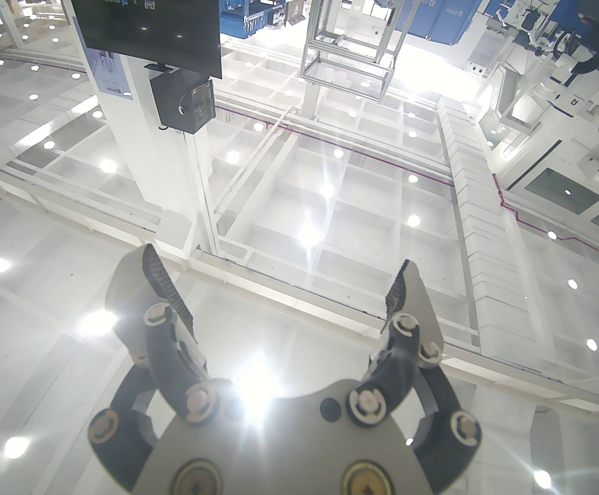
- What distance separates point 84,366 from the camera, in m? Reply in plain English.
- That's 2.51 m.
- If you measured from the camera, would point 222,348 or point 442,183 be closer? Reply in plain English.
- Point 222,348, by the look of it.
- How far away from the viewer does point 233,262 sit, in m? Reply in plain English.
- I'd estimate 2.83 m.
- What distance separates point 224,308 from the camera, in m? Reply in plain English.
- It's 3.24 m away.
- Which is the more faraway one, point 339,149 or point 492,409? Reply in plain English.
- It would be point 339,149.
